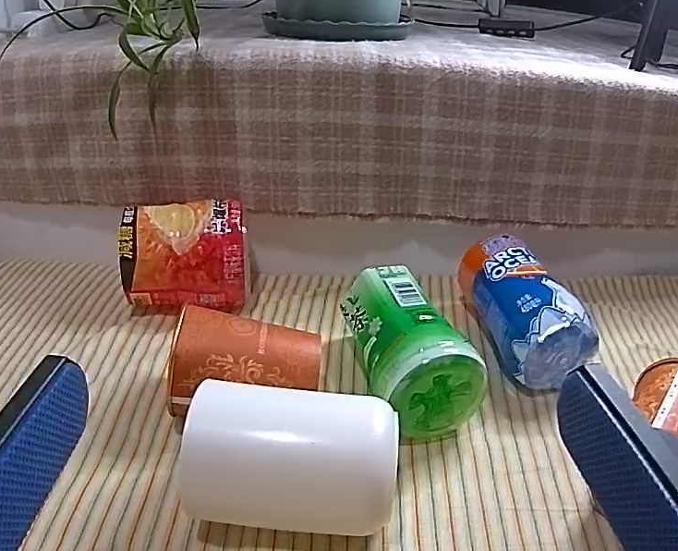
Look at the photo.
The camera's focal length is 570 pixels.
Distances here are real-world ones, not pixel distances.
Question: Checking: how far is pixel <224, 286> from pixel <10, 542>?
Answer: About 347 millimetres.

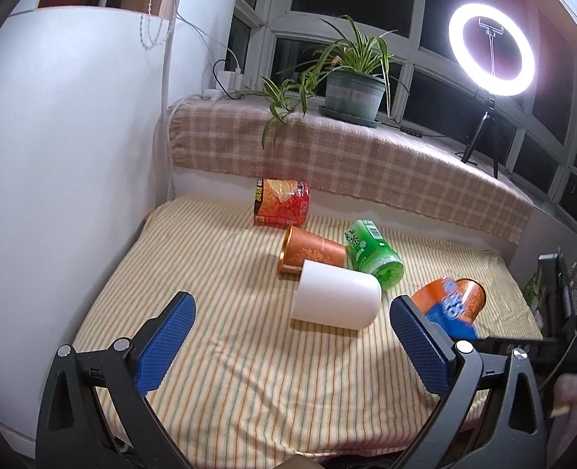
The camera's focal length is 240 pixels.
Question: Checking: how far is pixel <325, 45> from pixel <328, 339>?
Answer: About 1195 millimetres.

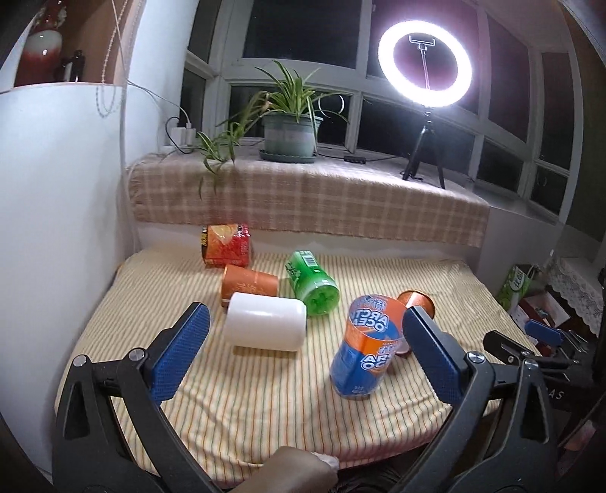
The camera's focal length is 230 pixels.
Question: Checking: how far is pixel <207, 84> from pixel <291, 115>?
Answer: About 780 millimetres.

